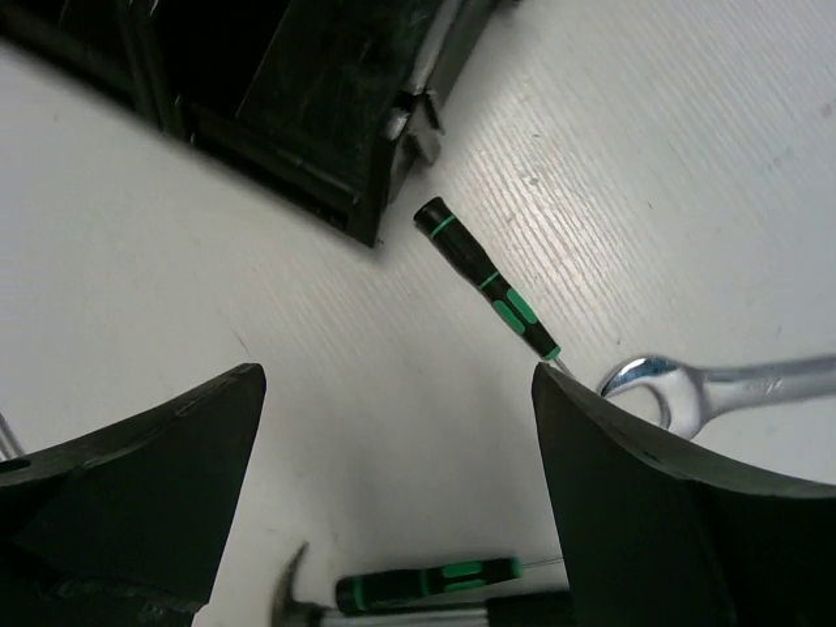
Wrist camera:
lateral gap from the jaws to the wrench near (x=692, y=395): Right: 142 mm
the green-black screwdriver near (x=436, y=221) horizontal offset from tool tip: Right: 15 mm
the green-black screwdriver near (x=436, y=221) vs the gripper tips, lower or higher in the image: Higher
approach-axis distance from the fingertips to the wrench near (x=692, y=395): 50 mm
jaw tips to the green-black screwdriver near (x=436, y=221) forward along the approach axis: 118 mm
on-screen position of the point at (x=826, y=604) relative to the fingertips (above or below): Below
